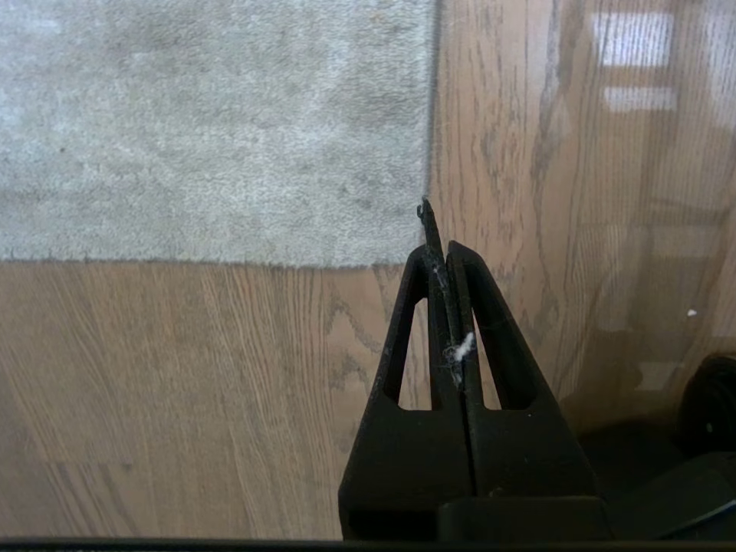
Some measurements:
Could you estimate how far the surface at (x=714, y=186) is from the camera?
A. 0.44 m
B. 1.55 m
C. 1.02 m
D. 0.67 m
A

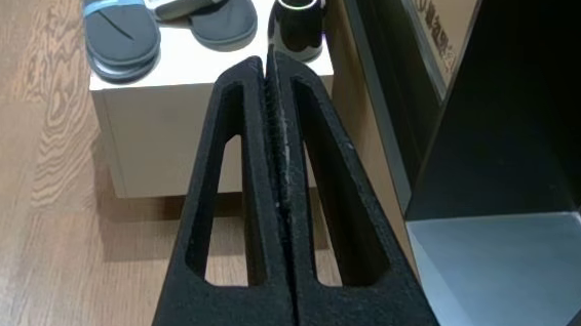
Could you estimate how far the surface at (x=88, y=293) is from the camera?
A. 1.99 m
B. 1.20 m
B

